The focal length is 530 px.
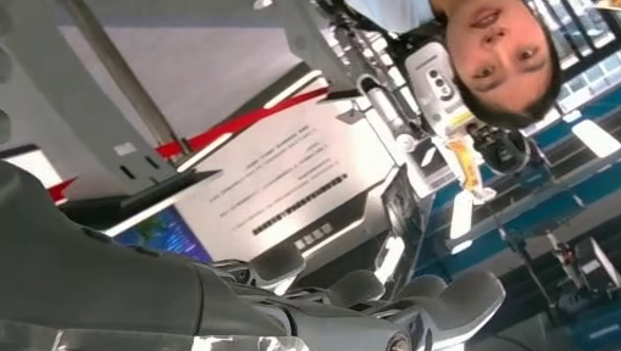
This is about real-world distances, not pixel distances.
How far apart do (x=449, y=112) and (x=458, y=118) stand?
41 mm

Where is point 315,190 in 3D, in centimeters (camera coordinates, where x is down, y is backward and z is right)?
(17.1, -607.3, 7.2)

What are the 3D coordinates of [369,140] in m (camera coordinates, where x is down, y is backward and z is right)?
(-0.393, -5.880, 0.669)

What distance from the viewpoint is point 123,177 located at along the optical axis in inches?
54.65

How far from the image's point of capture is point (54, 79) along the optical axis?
1.426 m

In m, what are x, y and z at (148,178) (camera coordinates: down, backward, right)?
(0.007, -1.441, -0.424)

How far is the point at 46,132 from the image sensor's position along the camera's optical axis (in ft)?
4.574

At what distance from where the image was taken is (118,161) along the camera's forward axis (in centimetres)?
141.0

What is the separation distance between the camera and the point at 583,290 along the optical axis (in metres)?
2.003

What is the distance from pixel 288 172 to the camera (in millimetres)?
6103

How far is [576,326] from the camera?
1968 millimetres

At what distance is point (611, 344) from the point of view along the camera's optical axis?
1.926 m

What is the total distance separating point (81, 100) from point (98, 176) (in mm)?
229

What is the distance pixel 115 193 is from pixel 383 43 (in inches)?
50.81

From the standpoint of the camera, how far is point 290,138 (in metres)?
6.026
